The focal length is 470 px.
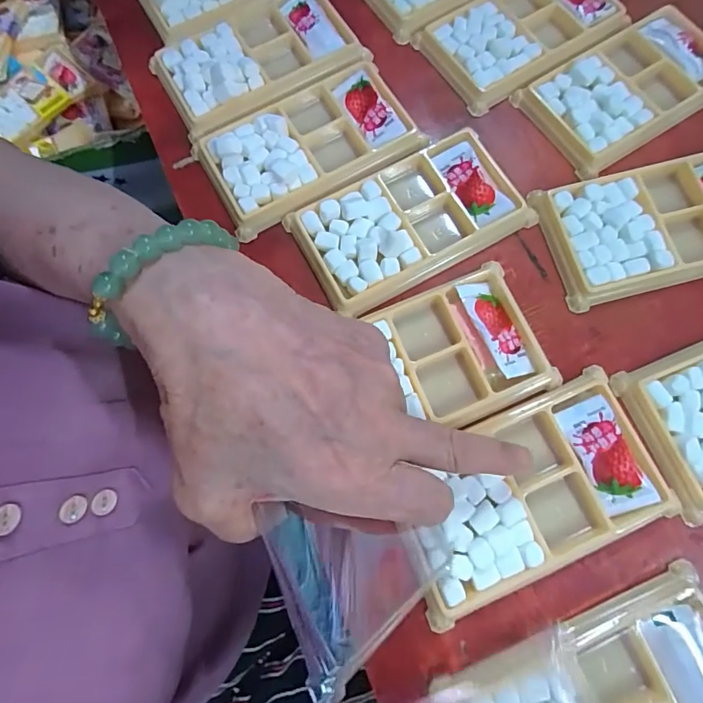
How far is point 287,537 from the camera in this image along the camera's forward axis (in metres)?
0.194

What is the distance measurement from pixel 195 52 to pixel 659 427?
370 mm

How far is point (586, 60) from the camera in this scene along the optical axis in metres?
0.285

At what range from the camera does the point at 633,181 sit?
266 mm

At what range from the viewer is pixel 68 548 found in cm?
24.1

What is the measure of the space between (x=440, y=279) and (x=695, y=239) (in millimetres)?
160

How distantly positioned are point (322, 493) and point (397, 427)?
3.7cm

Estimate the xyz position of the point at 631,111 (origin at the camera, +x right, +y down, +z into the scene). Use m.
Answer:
(0.181, -0.155, 0.277)

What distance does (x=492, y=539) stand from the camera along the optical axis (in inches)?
9.12

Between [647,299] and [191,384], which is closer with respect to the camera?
[191,384]

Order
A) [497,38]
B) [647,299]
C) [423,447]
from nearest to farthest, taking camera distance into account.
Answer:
[423,447], [647,299], [497,38]

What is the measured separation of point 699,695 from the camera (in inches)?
8.34

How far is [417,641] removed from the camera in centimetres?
23.7

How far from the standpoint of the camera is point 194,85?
304mm

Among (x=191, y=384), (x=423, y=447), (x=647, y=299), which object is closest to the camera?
(x=191, y=384)

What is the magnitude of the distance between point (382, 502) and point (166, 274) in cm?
11.5

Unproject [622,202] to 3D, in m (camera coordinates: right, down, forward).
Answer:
(0.164, -0.090, 0.264)

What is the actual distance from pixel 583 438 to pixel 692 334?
0.095 metres

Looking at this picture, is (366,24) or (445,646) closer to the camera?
(445,646)

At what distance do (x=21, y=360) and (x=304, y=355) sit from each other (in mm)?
143

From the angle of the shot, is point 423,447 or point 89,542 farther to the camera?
point 89,542

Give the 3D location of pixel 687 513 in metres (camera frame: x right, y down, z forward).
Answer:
(0.170, 0.081, 0.234)

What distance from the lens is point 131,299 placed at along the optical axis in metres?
0.169
